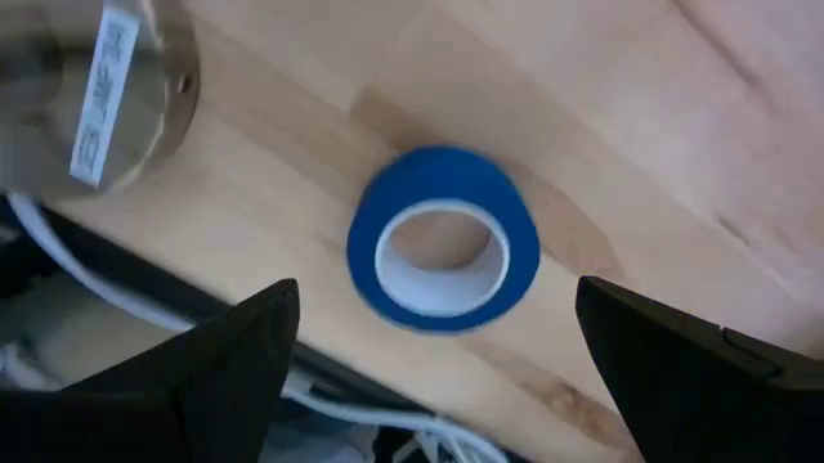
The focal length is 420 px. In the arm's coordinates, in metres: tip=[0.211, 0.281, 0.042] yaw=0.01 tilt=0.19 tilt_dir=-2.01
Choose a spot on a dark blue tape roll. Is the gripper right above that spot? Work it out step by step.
Dark blue tape roll: at (439, 172)
Spot straight below the gripper: (450, 213)
Error right in the picture ≈ -0.005 m
Error up in the picture ≈ 0.021 m
Picture right, in the arm's axes = (cos(yaw), sin(yaw)) = (cos(0.01), sin(0.01)) = (1.000, 0.010)
Picture up, in the arm's axes = (-sin(yaw), cos(yaw)) = (-0.010, 1.000)
Move = error right × picture right + error up × picture up = -0.005 × (1.000, 0.010) + 0.021 × (-0.010, 1.000) = (-0.005, 0.021) m
Goal = tip + move = (0.211, 0.281) + (-0.005, 0.021) = (0.206, 0.302) m
Distance to move = √((-0.005)² + 0.021²) = 0.022 m
Lined up (within 0.02 m)? 0.022 ≥ 0.02, so no
